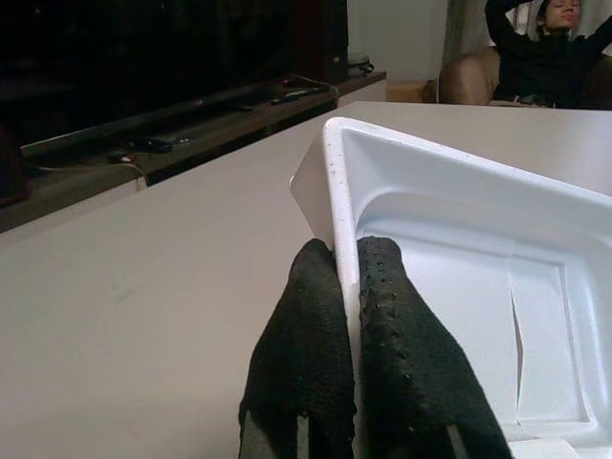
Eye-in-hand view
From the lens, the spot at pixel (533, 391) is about 135 mm away.
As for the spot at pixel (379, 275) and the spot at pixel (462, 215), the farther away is the spot at pixel (462, 215).
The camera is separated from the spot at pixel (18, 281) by 352 mm.
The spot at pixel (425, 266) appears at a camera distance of 135 mm.
